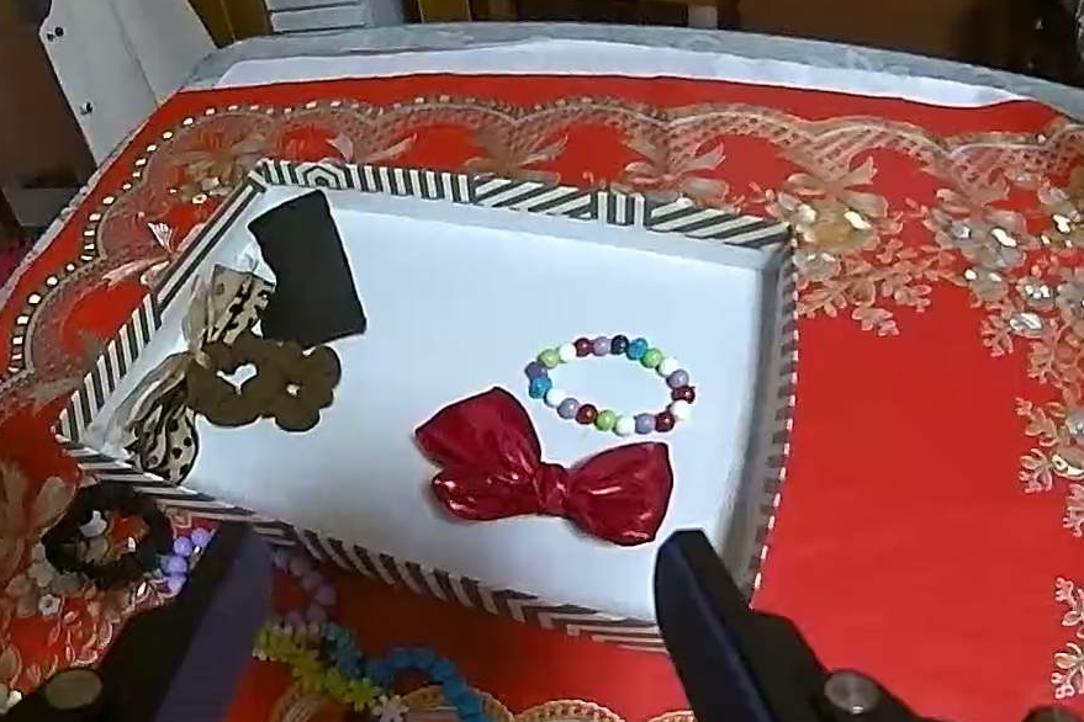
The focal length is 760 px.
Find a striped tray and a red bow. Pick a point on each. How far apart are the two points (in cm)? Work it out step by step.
Striped tray: pixel (471, 272), depth ≈ 42.2 cm
Red bow: pixel (485, 445), depth ≈ 32.0 cm
Offset in the image plane ≈ 8.3 cm
Depth offset = 42.2 - 32.0 = 10.2 cm
Distance = sqrt(offset in the image plane^2 + depth offset^2) = sqrt(8.3^2 + 10.2^2) = 13.2 cm
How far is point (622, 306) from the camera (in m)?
0.391
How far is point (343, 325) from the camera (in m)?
0.389
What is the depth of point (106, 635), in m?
0.304
